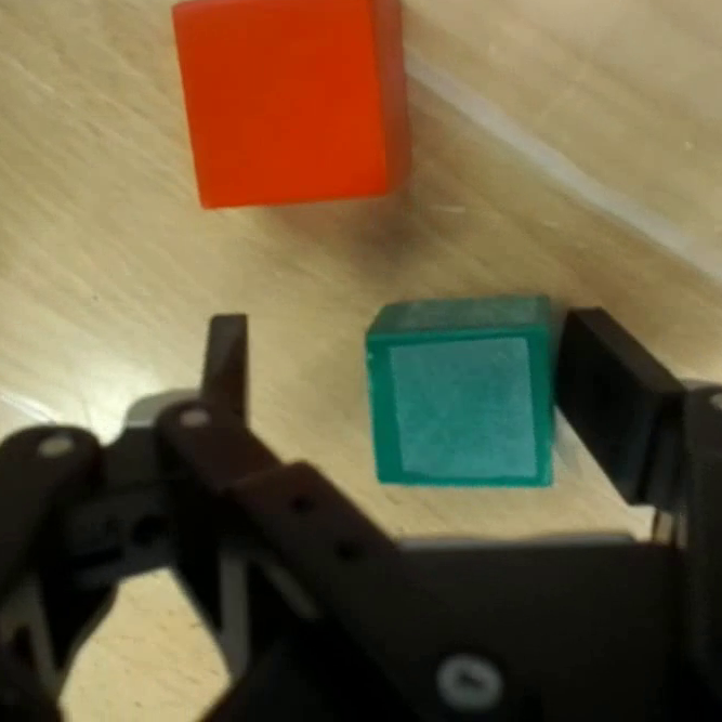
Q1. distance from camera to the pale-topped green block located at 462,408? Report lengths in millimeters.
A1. approximately 157 millimeters

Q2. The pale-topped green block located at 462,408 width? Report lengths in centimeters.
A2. approximately 3.6 centimeters

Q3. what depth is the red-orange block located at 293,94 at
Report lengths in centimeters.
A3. approximately 15.2 centimeters

